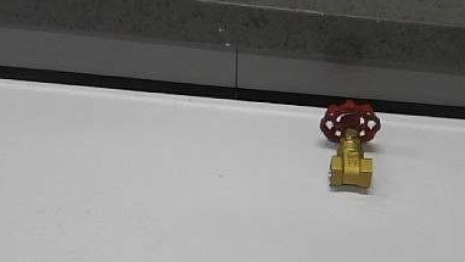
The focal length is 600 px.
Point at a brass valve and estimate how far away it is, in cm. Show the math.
Pixel: (349, 123)
Edges: (340, 184), (354, 103)
Span in pixels = sqrt((354 - 340)^2 + (184 - 103)^2) = 82 px
Physical span: about 7.1 cm
Distance = focal length * physical span / span in pixels = 600 * 7.1 / 82 = 52.0 cm
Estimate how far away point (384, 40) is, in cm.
53.1
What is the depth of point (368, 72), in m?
0.559
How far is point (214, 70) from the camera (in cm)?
56.4
